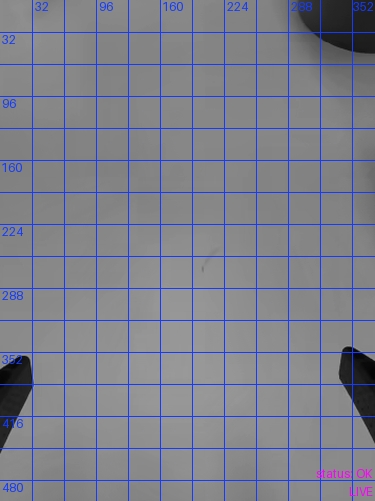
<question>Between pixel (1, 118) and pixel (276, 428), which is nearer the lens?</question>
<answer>Pixel (276, 428).</answer>
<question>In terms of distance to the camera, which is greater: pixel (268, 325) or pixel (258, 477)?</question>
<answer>Pixel (268, 325).</answer>
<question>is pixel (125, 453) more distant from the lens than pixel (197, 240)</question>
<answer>Nope.</answer>
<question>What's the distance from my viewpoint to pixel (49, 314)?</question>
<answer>Around 346 millimeters.</answer>
